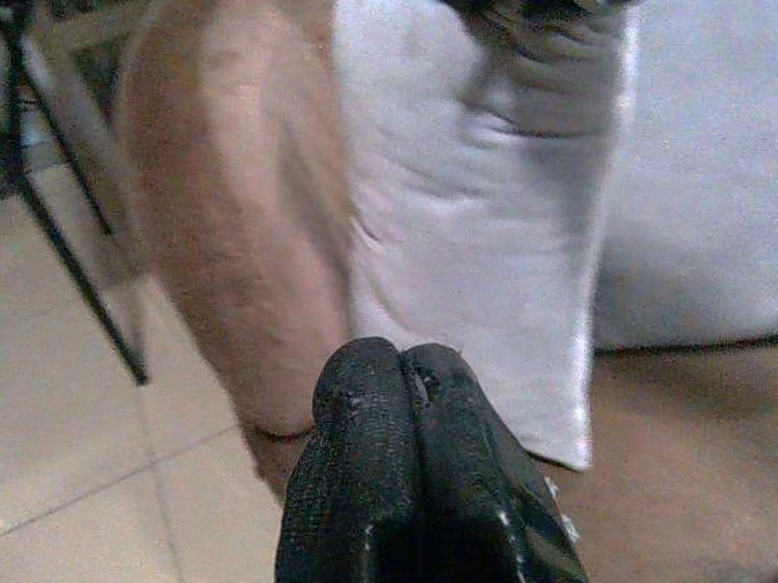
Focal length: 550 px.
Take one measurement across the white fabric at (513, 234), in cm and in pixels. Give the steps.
True span ≈ 18.2 cm
Edge pixels: (354, 225), (599, 239)
Span in pixels = sqrt((599 - 354)^2 + (239 - 225)^2) = 245 px
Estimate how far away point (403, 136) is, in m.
0.369
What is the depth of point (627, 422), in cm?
48.6
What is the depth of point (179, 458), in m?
0.951
